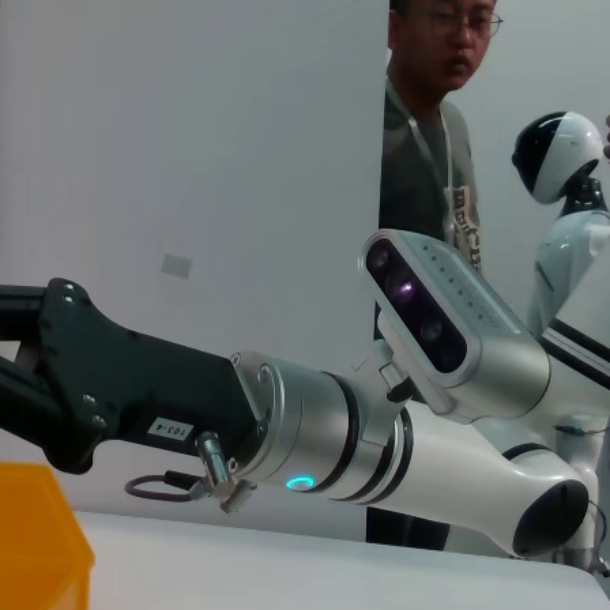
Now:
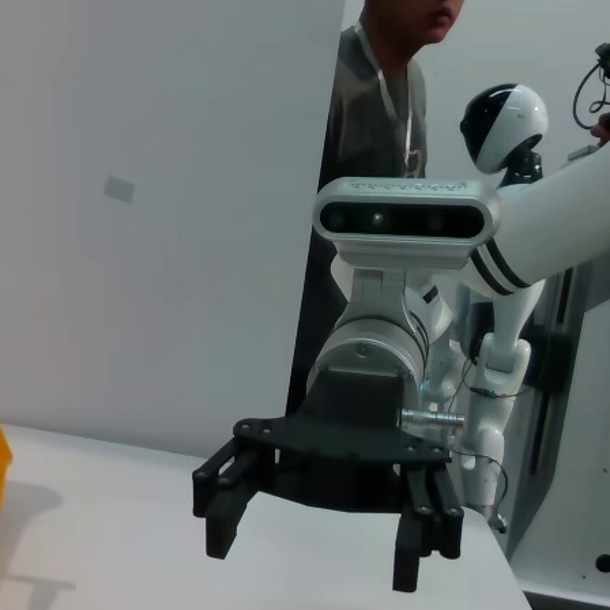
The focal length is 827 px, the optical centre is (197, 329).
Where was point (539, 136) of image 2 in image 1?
[596, 161]
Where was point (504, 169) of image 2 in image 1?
[563, 198]
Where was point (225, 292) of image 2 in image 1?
[292, 360]
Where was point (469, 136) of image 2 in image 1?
[522, 168]
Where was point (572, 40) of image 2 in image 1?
out of view
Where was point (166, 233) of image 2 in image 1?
[227, 306]
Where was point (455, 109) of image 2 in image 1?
[504, 142]
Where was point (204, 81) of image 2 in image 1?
[252, 153]
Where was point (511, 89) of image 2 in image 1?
[560, 117]
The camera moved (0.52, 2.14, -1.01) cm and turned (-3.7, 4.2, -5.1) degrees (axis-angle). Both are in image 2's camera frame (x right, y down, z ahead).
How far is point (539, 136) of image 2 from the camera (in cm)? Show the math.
Same point in image 1: (596, 161)
Lens distortion: small
With the camera's turn undone = (596, 161) rotated by (3.7, -4.2, 5.1) degrees = (544, 144)
Disparity in y = 144 - 136 = 8 px, too small to triangulate
Depth by eye ≈ 206.6 cm
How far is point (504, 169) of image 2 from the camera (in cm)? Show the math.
Same point in image 1: (563, 198)
Lens distortion: small
With the camera's turn undone = (563, 198) rotated by (3.7, -4.2, 5.1) degrees = (508, 177)
Disparity in y = 177 - 169 = 8 px, too small to triangulate
Depth by eye ≈ 213.0 cm
